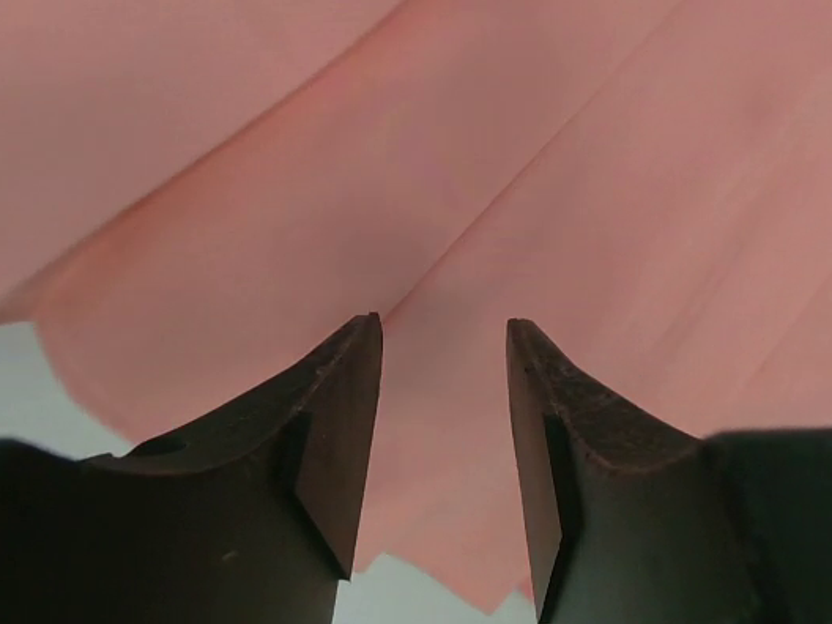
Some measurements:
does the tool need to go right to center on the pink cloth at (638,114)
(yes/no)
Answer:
yes
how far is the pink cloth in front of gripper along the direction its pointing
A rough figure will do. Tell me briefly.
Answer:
Estimated 8 centimeters.
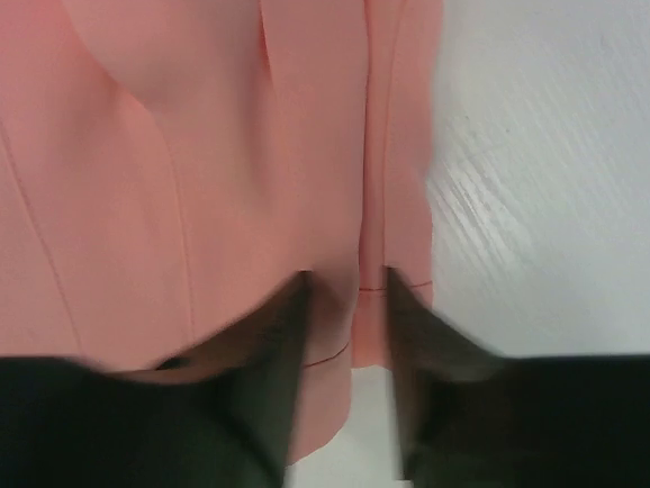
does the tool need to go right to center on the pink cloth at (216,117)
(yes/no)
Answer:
no
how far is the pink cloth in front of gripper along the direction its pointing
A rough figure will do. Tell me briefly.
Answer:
Estimated 4 centimeters.
